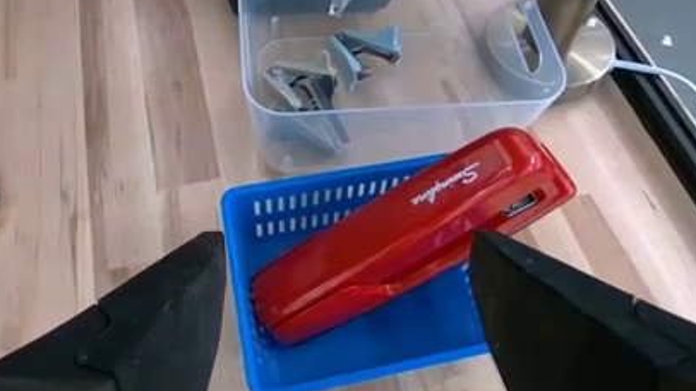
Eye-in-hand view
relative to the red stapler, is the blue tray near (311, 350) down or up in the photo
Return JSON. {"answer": "down"}
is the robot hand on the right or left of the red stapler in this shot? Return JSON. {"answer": "left"}
